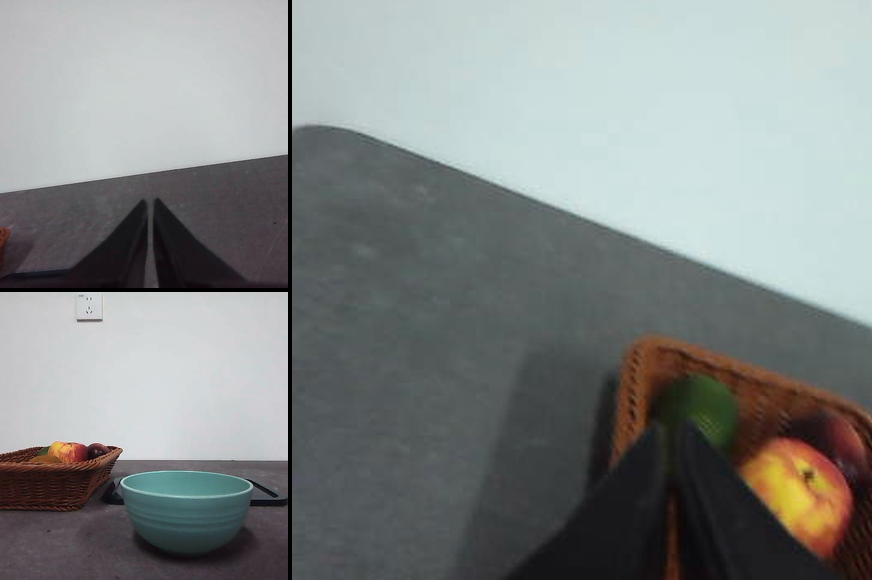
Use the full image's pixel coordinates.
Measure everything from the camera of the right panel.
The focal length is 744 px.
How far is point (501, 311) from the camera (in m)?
0.576
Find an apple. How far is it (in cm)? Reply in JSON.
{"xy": [800, 492], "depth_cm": 39.8}
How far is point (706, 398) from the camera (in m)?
0.459
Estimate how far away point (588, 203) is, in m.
0.773
